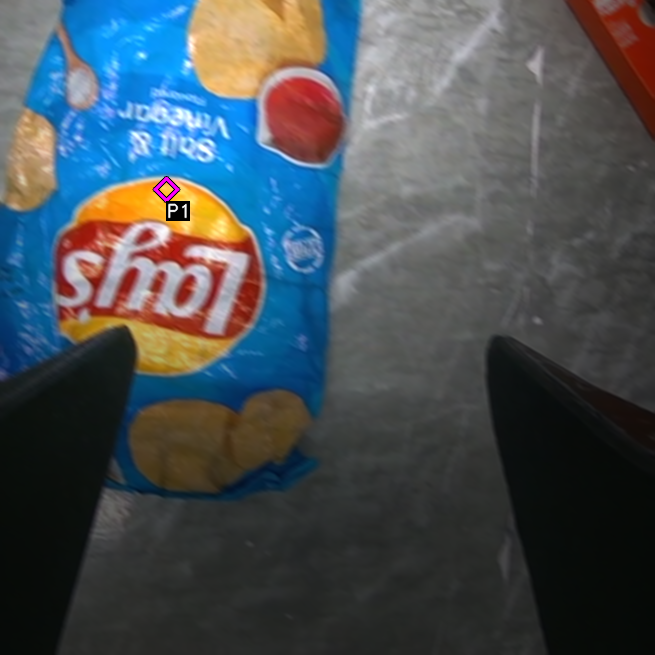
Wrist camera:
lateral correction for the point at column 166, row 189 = Left: 3.0 in.
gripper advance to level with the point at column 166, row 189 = 5.6 in.
